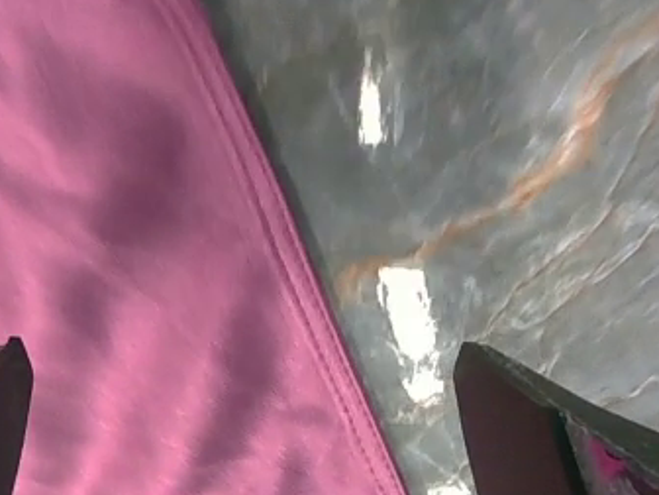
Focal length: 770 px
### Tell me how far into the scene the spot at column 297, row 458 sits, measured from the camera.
203 millimeters

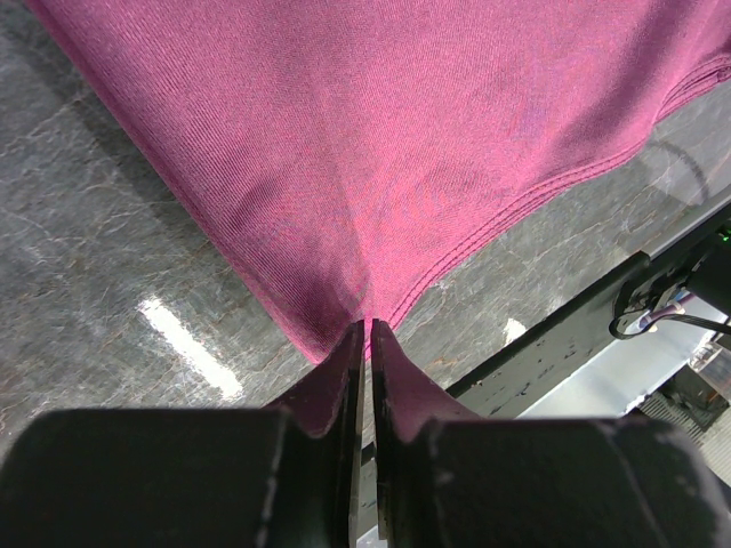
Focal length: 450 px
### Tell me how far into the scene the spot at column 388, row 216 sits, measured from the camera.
152 millimeters

